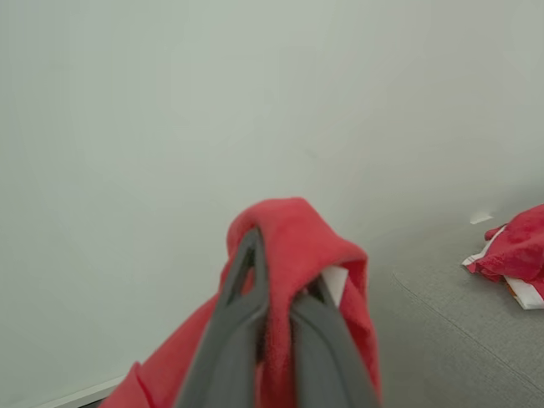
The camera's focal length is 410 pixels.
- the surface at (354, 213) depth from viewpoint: 87.3 centimetres.
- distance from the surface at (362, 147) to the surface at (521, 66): 47.0 centimetres.
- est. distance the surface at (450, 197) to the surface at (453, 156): 11.6 centimetres.
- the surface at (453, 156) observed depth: 95.5 centimetres.
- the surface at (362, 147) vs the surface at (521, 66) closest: The surface at (362, 147).
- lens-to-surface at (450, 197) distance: 101.8 centimetres.
